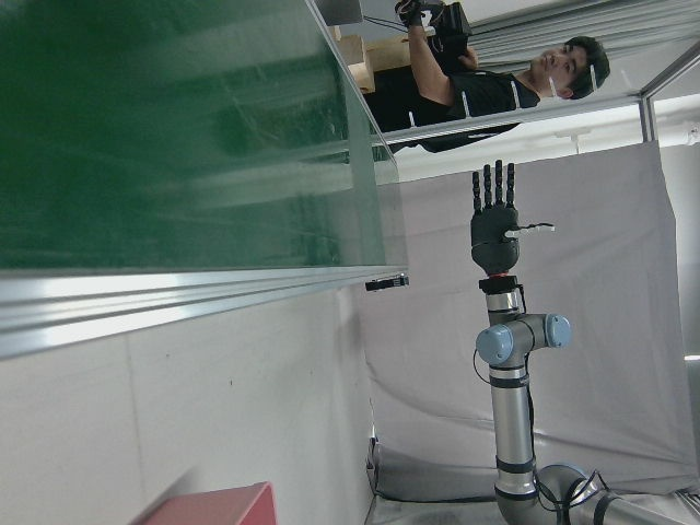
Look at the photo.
**Question:** Find the depth of the person at (x=482, y=82). Give it in centimetres.
**Answer:** 175

**Question:** Find the depth of the surface at (x=498, y=246). Give it in centimetres.
**Answer:** 118

**Question:** Find the depth of the surface at (x=424, y=369). Give it in centimetres.
**Answer:** 158

**Question:** Find the depth of the surface at (x=311, y=252). Give it in centimetres.
**Answer:** 39

**Question:** Find the depth of the surface at (x=673, y=229). Give it in centimetres.
**Answer:** 146

**Question:** Find the depth of the surface at (x=576, y=187). Give it in centimetres.
**Answer:** 152

